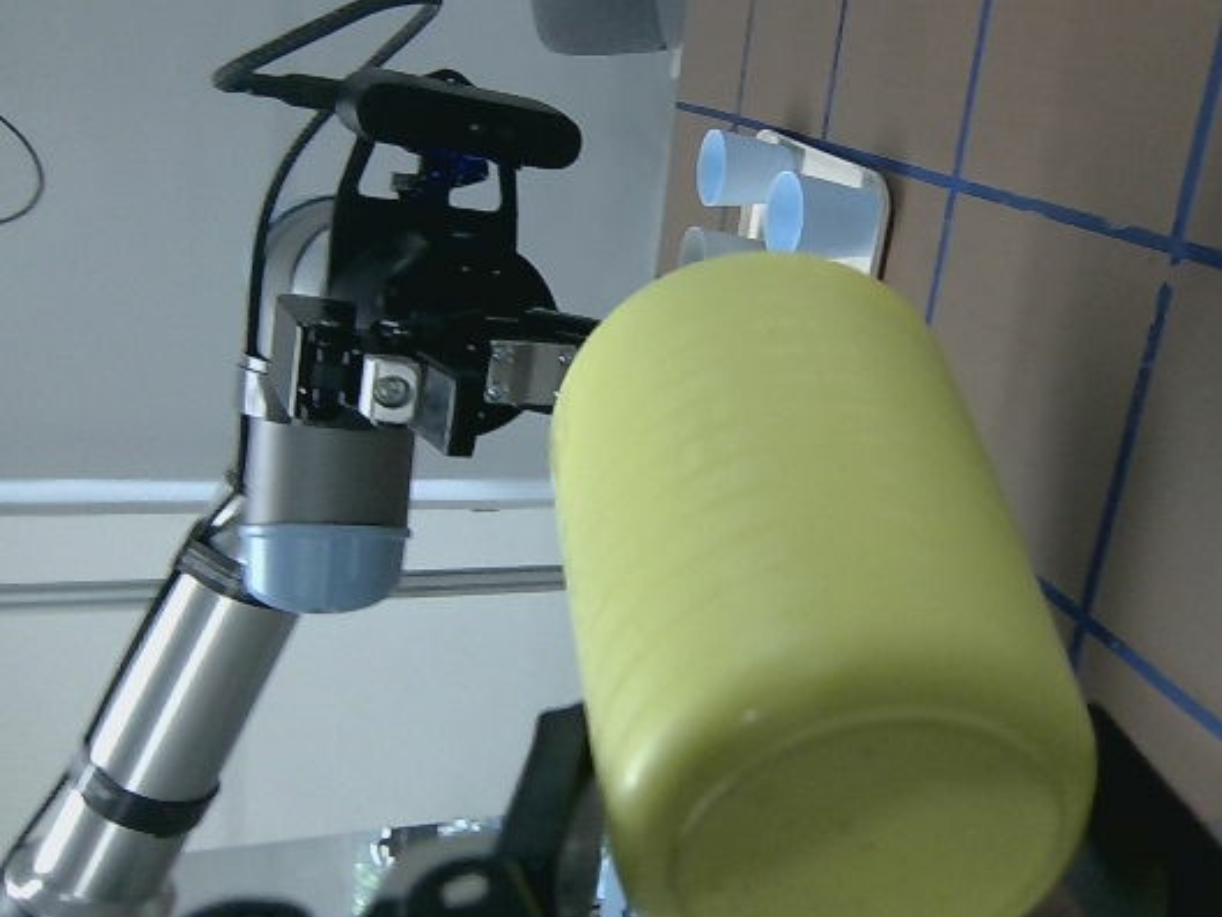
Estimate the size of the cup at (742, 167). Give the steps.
Physical span ≈ 10.2 cm
Endpoints: (697, 167), (794, 167)
Apparent span = 794 - 697 = 97 px
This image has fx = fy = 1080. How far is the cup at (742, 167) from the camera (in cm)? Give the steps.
Distance from the camera = focal length * physical span / apparent span = 1080 * 10.2 / 97 = 113.6 cm
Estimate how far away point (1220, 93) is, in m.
0.59
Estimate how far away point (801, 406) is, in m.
0.15
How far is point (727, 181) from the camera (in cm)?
105.4
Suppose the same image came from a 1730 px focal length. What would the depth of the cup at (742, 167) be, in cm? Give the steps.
Distance from the camera = focal length * physical span / apparent span = 1730 * 10.2 / 97 = 181.9 cm
